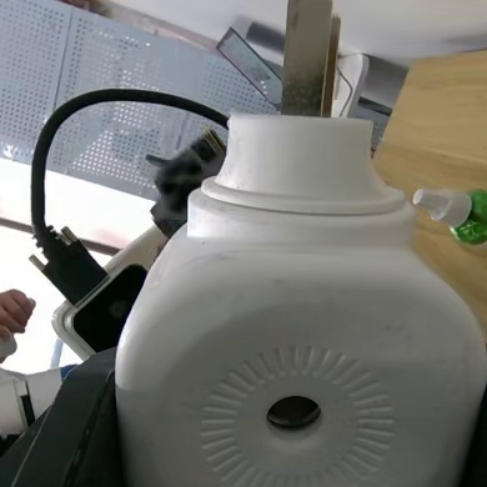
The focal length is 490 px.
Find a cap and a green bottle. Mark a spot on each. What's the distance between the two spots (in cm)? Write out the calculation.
Cap: pixel (447, 206), depth: about 37.1 cm
Green bottle: pixel (481, 217), depth: about 37.2 cm
Difference across the image: about 2.8 cm
Depth difference = 37.2 - 37.1 = 0.1 cm
Straight-line distance = sqrt(difference across the image^2 + depth difference^2) = sqrt(2.8^2 + 0.1^2) = 2.8 cm
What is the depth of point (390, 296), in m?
0.066
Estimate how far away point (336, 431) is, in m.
0.074
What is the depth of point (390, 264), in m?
0.068
